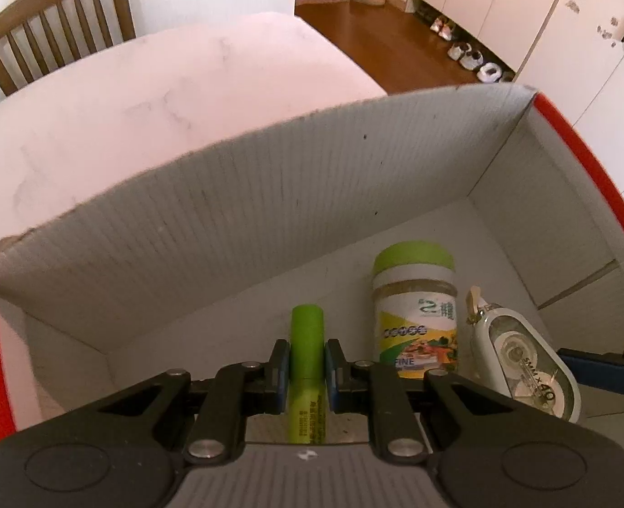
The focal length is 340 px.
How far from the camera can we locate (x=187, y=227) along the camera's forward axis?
0.127 meters

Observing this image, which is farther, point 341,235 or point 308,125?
point 341,235

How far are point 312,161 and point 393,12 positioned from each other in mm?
2542

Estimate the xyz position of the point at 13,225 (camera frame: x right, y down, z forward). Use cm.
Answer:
(-25.1, -2.7, 20.4)

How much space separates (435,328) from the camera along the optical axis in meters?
0.150

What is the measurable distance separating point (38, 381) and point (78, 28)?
3.565ft

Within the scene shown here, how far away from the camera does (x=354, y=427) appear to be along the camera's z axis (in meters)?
0.168

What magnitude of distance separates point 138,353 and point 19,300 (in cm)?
8.8

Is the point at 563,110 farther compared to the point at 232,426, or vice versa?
the point at 563,110

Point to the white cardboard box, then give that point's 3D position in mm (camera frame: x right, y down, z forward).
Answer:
[263,199], at (-20, -22, 138)

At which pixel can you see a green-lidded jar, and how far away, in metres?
[414,314], 0.154 metres

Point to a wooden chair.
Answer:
(36, 11)

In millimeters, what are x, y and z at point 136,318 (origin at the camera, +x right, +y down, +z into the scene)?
(-91, 33, 158)

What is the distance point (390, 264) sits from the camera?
0.170 m

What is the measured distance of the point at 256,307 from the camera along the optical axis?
0.193 m

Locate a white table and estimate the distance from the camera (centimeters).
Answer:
(151, 109), 26.4 centimeters

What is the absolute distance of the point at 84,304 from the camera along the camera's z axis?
4.89 inches

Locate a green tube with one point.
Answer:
(305, 360)

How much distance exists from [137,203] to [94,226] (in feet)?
0.058

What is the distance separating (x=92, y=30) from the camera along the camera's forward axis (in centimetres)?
69.1

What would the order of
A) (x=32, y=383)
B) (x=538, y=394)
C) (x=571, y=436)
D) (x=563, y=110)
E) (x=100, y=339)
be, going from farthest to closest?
(x=563, y=110) > (x=100, y=339) > (x=538, y=394) > (x=32, y=383) > (x=571, y=436)

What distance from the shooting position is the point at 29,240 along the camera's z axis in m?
0.084
